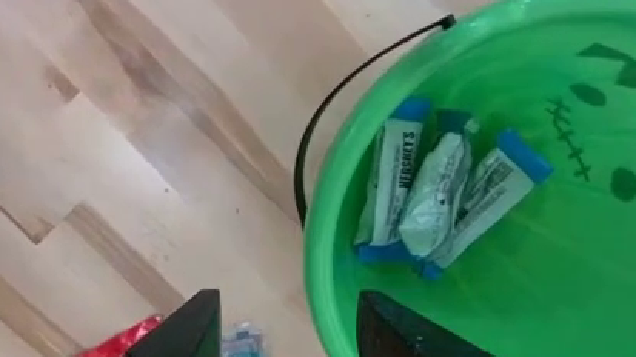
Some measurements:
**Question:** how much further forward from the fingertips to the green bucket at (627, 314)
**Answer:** About 9.2 cm.

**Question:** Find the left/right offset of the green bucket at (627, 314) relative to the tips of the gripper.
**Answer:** Right by 14.9 cm.

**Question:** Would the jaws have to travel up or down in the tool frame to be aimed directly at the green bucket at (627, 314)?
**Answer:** Down.

